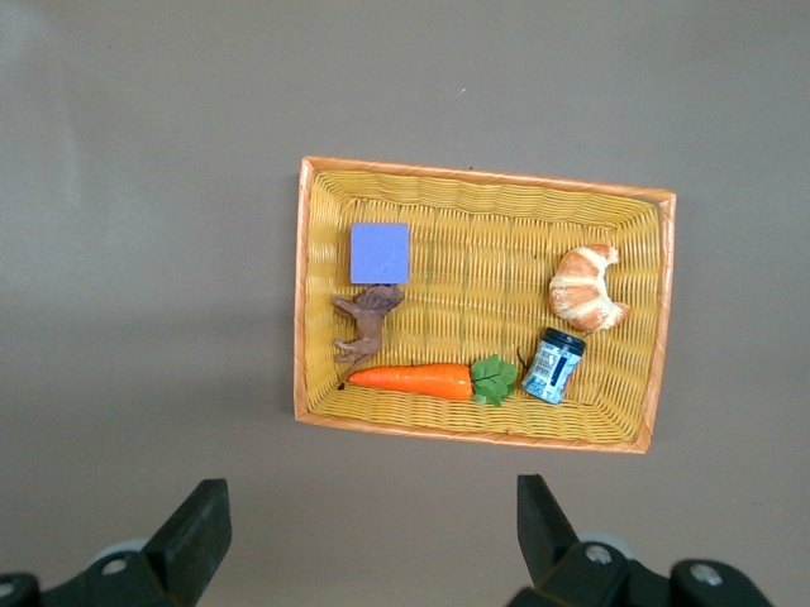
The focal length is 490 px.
I'm about to grab the yellow basket seen at (490, 233). How wide is it? -> 39.5cm.
What's the distance from my viewpoint to the yellow basket seen at (490, 233)? -> 56.8cm.
